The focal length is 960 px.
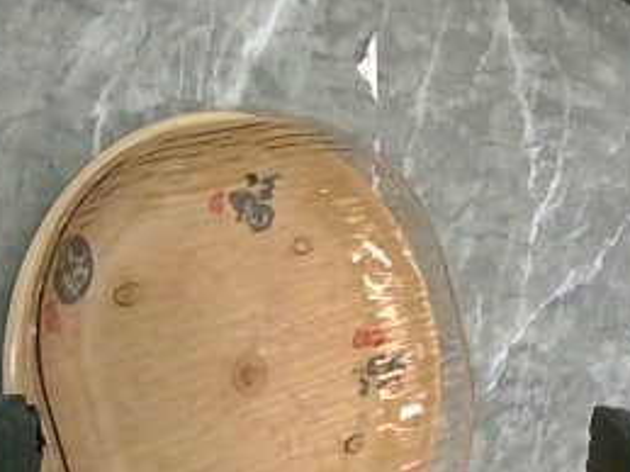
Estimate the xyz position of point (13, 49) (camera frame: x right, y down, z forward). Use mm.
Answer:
(-80, -49, 260)

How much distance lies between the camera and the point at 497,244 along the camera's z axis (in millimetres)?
383

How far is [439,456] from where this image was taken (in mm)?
315

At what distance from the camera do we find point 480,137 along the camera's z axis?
0.39 metres

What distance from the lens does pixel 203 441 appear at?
275 mm

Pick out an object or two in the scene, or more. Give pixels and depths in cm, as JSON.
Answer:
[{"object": "plate", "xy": [244, 378], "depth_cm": 28.6}]

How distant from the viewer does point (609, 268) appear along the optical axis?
17.13 inches

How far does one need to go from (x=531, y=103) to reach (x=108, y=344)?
0.756ft

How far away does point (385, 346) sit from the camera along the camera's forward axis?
31.9cm

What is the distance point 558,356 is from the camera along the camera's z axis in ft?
1.31

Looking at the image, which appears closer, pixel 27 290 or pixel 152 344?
pixel 27 290

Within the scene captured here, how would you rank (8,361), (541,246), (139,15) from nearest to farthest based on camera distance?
(8,361) → (139,15) → (541,246)

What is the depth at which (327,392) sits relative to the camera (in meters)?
0.31

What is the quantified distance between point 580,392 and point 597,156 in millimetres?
111

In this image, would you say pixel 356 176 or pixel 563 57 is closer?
pixel 356 176

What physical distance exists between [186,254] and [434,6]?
160mm

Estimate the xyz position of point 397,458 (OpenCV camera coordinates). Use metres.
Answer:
(0.028, 0.074, 0.311)

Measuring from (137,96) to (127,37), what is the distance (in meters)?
0.02
